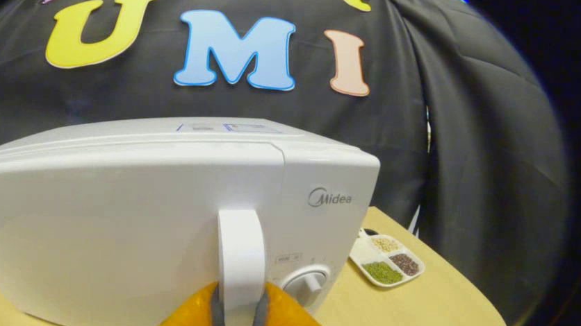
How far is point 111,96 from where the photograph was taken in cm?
41.6

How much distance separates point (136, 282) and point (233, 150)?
11.7 cm

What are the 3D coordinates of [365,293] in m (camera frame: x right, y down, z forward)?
(0.151, 0.248, 0.316)

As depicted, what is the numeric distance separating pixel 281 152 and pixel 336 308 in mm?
316

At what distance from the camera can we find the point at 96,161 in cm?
8.0

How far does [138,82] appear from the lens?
1.482 feet

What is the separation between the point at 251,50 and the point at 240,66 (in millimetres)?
70

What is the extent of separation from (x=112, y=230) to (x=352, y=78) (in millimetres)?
837

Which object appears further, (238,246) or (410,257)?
(410,257)

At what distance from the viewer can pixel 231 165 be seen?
10.8 centimetres

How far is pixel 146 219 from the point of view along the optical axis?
9.4cm

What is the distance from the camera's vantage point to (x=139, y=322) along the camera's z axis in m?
0.104

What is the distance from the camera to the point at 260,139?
15.1 cm

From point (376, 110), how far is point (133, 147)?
846 mm

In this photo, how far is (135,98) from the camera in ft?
1.501

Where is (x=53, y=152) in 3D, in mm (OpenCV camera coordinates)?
(-137, -15, 75)

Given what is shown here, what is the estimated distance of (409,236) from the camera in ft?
1.777

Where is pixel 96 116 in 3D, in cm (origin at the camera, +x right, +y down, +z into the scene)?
(-47.9, -16.4, 40.2)

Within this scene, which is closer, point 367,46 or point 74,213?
point 74,213

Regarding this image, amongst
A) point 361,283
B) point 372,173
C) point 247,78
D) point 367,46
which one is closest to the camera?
point 372,173

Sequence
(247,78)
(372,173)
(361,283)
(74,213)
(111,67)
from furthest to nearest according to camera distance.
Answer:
(247,78), (111,67), (361,283), (372,173), (74,213)

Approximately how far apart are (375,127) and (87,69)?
0.955 meters
